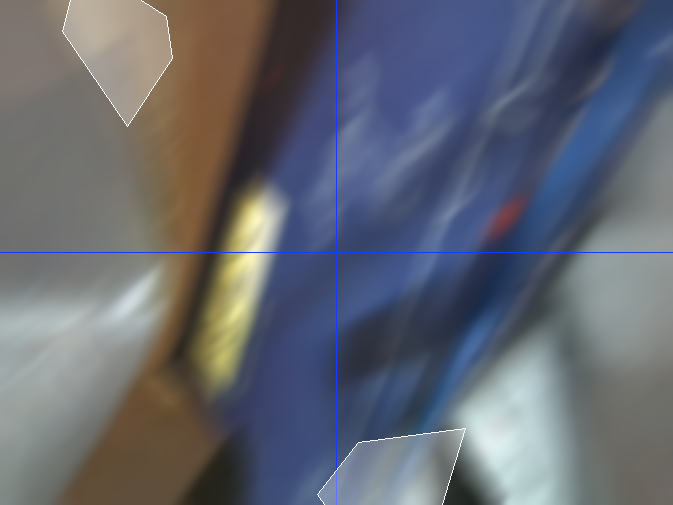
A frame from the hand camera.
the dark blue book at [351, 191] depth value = 0.10 meters
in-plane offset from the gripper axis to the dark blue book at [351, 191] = right by 0.00 meters, then up by 0.05 meters
